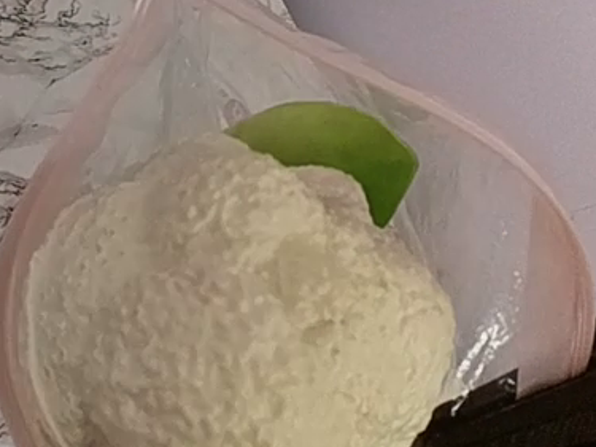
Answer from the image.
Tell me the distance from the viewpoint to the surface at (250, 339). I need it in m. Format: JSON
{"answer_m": 0.069}
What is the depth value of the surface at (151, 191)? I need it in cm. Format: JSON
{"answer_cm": 8.3}
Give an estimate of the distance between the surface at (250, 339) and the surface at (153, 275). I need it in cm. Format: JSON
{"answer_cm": 1.7}
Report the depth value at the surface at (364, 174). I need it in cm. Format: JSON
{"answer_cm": 13.4}
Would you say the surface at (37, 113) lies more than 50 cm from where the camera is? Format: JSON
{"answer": false}
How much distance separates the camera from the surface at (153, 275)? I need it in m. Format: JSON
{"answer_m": 0.073}
